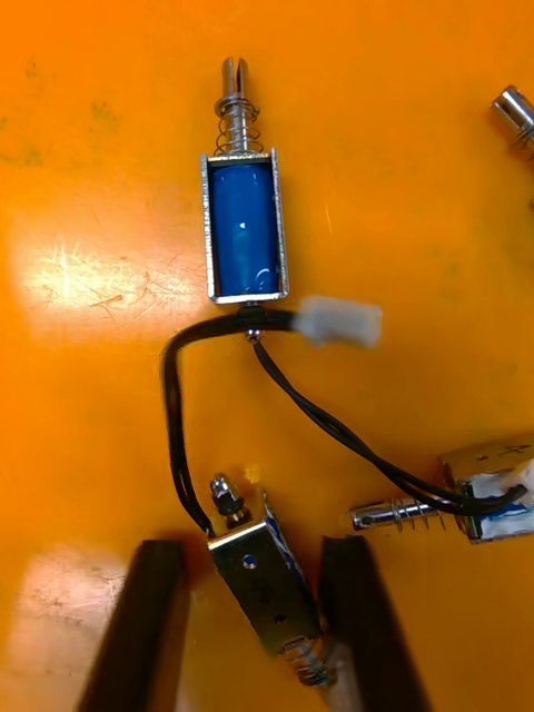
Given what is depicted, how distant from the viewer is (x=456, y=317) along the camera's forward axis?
100mm

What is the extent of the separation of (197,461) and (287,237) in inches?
2.20

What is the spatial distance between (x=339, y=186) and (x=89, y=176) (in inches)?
2.22

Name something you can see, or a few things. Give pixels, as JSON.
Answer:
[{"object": "black cable", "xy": [171, 412]}]

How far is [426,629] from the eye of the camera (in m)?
0.11

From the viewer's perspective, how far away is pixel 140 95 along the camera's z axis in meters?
0.10

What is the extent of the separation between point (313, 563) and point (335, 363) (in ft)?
0.16

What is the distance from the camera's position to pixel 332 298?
10.0cm

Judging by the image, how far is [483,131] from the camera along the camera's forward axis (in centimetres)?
9.7

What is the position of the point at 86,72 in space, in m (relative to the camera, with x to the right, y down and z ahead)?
(-0.038, -0.061, 0.096)

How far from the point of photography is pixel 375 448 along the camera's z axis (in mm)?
103

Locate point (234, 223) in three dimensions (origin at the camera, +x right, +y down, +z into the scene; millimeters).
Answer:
(-4, -24, 86)

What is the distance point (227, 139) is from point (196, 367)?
0.165ft

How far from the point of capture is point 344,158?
9.8 centimetres

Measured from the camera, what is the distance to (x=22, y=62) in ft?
0.32
